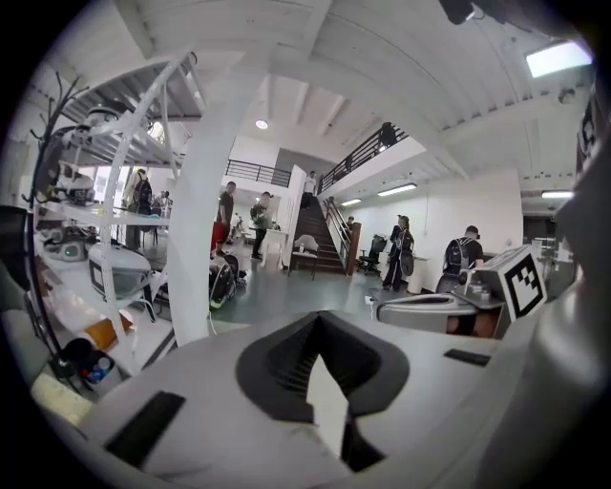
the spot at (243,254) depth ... 315 cm
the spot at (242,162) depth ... 489 cm
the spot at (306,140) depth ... 543 cm
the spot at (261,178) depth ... 528 cm
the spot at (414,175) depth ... 250 cm
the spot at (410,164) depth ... 202 cm
